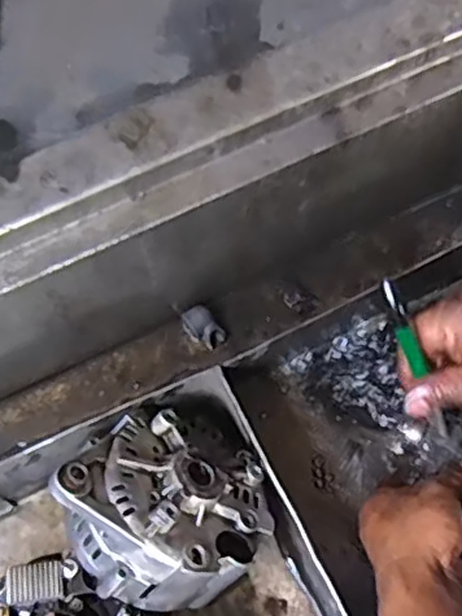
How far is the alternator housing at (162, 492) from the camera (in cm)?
54.5
